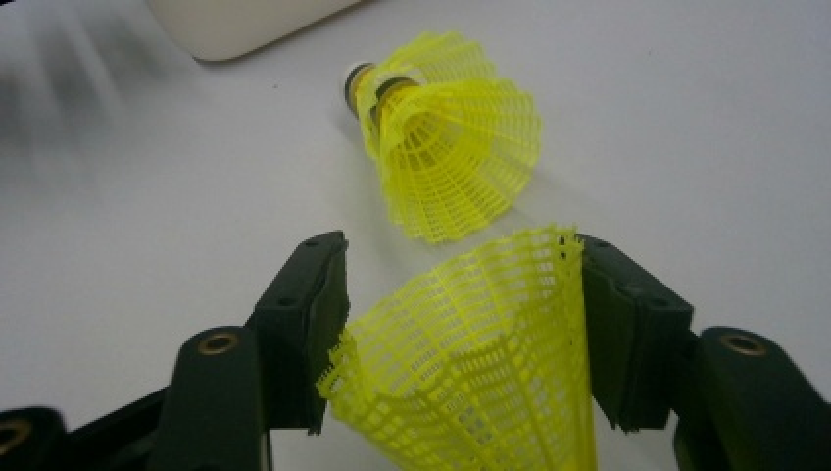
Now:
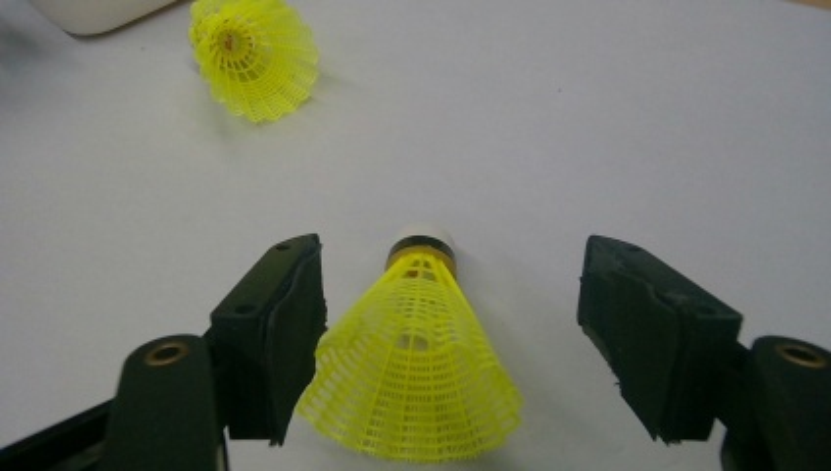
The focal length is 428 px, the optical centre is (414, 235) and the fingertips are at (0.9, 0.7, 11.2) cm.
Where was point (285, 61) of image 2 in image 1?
[478, 148]
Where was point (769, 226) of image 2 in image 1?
out of view
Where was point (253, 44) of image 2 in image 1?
[432, 114]
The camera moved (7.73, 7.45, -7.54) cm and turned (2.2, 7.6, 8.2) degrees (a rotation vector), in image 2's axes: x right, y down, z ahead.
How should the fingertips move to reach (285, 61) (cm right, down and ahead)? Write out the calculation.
Same point in image 1: (478, 148)
Lens distortion: small
Without the rotation = (478, 148) rotated by (-2.2, -7.6, -8.2) degrees = (409, 162)
Parallax in x = 409 - 285 = 124 px
Pixels from centre = 409 - 414 = -5 px
Depth = (focal length * move right - pixels from centre * move ahead) / parallax = (428 * 7.73 - (-5) * (-7.54)) / 124 = (3308.44 - 37.7) / 124 = 3270.74 / 124 = 26.4 cm
Right of the camera: about -8.1 cm
Down from the camera: about -10.8 cm
From the fingertips = (right, down, depth) - fingertips = (-8.1, -10.8, 26.4) - (0.9, 0.7, 11.2) = (-9.0, -11.5, 15.2) cm
Would closing now pinch that exact spot? no
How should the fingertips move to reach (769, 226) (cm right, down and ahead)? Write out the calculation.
Same point in image 1: out of view, so can't triangulate
Depth: about 18.1 cm
Right of the camera: about 15.2 cm
Down from the camera: about -0.4 cm
From the fingertips = (right, down, depth) - fingertips = (15.2, -0.4, 18.1) - (0.9, 0.7, 11.2) = (14.3, -1.1, 6.9) cm
Would closing now pinch that exact spot? no
